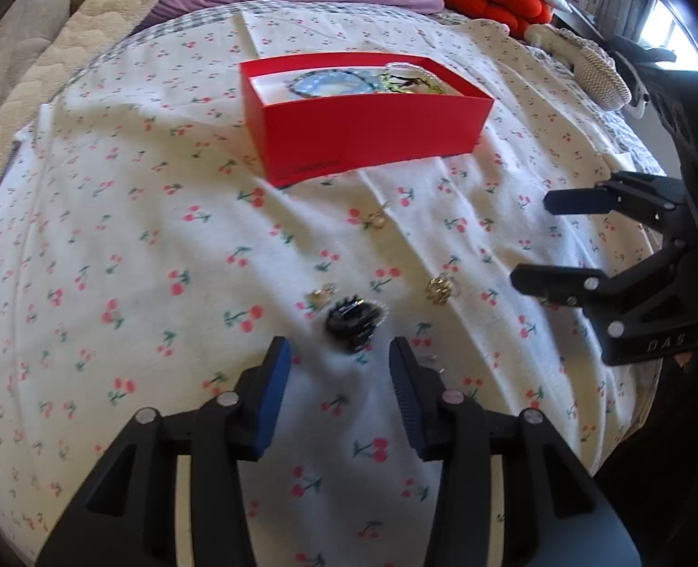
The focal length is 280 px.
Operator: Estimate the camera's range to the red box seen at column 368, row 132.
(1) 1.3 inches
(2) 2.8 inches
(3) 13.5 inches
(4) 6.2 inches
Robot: 4
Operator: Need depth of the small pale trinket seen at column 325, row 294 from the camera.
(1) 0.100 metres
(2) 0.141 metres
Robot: 2
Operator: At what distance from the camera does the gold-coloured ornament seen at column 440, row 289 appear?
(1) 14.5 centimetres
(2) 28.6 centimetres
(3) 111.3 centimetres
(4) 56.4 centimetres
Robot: 1
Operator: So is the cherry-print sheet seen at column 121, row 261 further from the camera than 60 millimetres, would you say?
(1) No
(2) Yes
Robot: 2
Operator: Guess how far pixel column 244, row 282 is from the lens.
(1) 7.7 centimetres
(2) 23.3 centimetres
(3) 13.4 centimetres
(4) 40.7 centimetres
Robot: 3
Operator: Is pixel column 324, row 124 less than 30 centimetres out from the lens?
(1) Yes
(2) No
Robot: 1
